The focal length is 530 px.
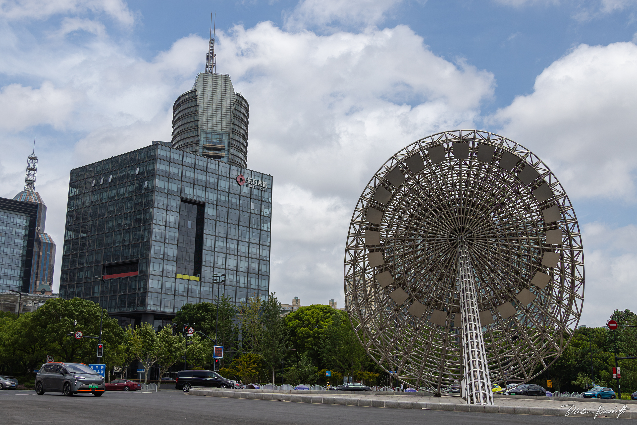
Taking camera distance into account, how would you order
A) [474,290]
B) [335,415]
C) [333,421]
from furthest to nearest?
[474,290]
[335,415]
[333,421]

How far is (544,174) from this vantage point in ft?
103

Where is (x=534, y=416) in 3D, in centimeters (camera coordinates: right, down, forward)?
(869, 822, 2122)

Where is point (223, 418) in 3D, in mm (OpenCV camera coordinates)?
(-2753, 5960, 15250)

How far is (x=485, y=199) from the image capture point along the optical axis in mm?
32281

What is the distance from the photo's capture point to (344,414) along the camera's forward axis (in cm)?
1903

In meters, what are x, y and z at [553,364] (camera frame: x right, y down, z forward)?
(35.35, 22.89, 79.38)

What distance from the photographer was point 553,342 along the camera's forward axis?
31594 millimetres

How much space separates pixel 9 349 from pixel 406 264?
61976mm

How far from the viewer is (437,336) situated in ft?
127

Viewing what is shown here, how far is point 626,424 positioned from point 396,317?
52.7 feet

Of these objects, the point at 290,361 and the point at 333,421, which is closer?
the point at 333,421

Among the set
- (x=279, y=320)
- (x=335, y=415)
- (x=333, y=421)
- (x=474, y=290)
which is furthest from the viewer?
(x=279, y=320)

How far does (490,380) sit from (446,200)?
10781 millimetres

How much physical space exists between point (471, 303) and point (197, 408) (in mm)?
16702

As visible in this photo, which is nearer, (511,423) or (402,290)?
(511,423)

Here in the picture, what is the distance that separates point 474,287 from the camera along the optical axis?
101 ft

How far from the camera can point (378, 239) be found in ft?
107

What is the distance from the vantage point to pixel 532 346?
3173 cm

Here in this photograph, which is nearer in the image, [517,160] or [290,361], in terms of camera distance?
[517,160]

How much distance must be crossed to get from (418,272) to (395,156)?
730 centimetres

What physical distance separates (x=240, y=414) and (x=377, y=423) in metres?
4.71

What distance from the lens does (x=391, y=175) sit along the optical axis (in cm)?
3278
